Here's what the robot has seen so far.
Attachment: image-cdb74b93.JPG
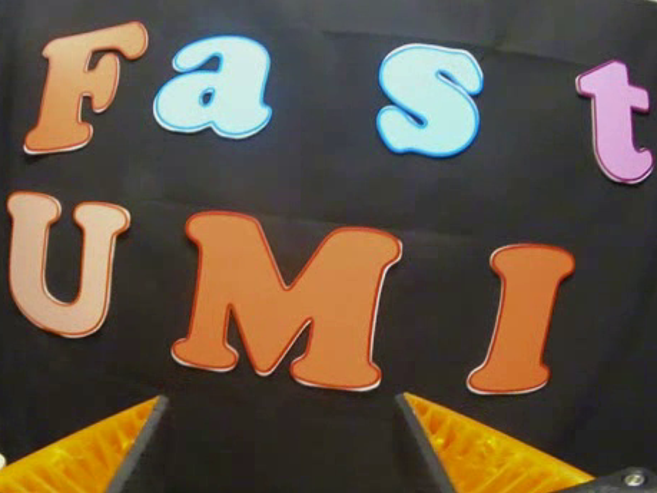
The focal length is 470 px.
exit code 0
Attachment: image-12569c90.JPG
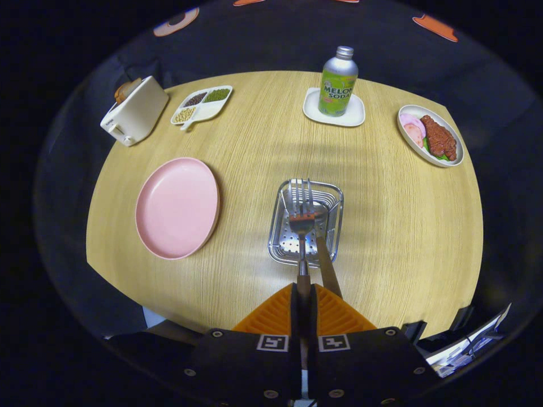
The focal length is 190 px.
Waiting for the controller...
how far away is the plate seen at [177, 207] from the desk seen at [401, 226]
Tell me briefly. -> Best guess: 41.8 cm.
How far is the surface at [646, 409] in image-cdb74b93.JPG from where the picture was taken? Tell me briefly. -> Roughly 74.2 cm.
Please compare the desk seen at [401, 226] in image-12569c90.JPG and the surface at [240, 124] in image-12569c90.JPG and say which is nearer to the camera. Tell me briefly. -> The desk seen at [401, 226] in image-12569c90.JPG, it seems.
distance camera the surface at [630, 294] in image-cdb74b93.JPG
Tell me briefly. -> 75.1 cm, roughly.
